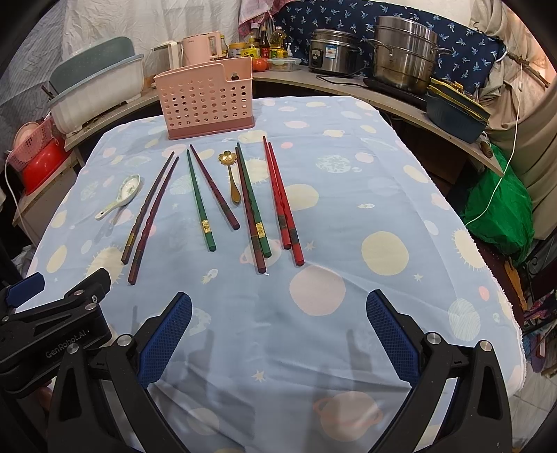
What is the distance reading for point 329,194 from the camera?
257 mm

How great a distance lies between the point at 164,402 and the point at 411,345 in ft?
0.56

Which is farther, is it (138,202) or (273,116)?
(273,116)

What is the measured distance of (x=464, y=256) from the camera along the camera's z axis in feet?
0.61

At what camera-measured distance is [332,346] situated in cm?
14.5

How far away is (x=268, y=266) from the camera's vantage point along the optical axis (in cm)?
19.7

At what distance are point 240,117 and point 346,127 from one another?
8.26 inches

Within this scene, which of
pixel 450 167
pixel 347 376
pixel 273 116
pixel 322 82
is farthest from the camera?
pixel 322 82

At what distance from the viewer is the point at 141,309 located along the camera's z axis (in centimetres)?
16.4

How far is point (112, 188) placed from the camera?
288 mm

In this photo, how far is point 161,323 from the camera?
0.08 m

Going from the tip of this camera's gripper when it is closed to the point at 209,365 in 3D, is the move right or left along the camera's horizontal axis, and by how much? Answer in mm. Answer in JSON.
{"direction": "left", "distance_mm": 55}

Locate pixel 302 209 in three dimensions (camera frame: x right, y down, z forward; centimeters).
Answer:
(2.6, -2.8, 24.1)

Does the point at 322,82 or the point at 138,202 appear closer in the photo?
the point at 138,202

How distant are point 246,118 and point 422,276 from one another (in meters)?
0.40

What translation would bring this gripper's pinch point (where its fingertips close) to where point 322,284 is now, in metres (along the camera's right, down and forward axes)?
(0.036, 0.007, 0.051)

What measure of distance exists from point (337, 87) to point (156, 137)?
24.37 inches

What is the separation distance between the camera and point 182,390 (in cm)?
12.0

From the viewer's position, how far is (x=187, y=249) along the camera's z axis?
8.21 inches

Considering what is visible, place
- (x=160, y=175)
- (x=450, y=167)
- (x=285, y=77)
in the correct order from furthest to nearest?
(x=285, y=77) → (x=450, y=167) → (x=160, y=175)

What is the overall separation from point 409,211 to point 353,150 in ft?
0.49

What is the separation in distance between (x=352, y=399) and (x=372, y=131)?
1.438 ft

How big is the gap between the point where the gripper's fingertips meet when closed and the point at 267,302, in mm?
49

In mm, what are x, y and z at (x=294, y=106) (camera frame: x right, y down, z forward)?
(37, -318, 469)

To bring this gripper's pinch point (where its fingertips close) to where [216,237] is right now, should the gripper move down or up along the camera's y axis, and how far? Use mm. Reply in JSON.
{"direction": "up", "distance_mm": 33}

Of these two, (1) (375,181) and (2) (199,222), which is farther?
(1) (375,181)

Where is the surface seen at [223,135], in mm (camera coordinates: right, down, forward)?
(-108, -188, 372)
